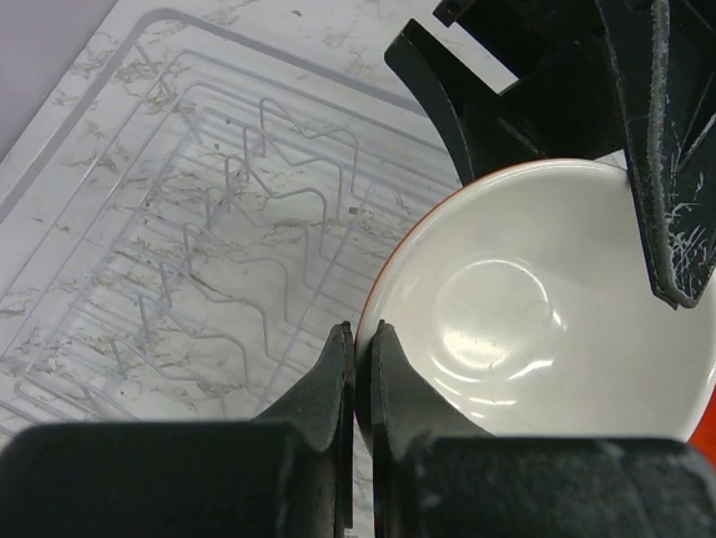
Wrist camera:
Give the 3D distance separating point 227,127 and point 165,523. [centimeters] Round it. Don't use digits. Forty-six centimetres
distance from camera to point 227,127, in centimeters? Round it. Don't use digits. Forty-six centimetres
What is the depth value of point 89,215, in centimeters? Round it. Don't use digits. Forty-three centimetres
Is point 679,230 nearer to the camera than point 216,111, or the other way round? Point 679,230
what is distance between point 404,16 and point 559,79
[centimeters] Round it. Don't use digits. Thirty-six centimetres
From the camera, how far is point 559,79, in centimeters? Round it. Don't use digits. Eighteen centimetres
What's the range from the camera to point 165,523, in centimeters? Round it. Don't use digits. Three centimetres
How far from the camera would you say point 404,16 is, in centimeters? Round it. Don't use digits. Fifty centimetres
